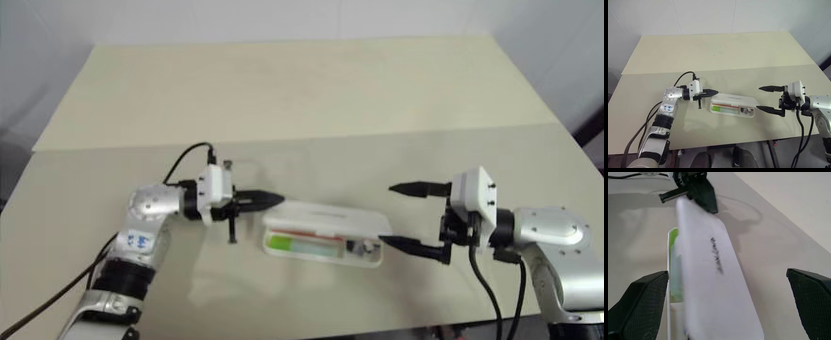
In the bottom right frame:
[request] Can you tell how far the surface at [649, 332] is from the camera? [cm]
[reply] It's 7.0 centimetres away.
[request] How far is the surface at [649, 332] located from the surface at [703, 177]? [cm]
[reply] About 25.7 centimetres apart.
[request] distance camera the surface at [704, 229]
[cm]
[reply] Maybe 23.3 centimetres.
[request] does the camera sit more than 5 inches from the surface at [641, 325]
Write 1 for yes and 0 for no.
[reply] 0
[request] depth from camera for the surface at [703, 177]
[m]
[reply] 0.277 metres from the camera.
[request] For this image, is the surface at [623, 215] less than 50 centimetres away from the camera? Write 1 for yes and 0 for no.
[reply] 1
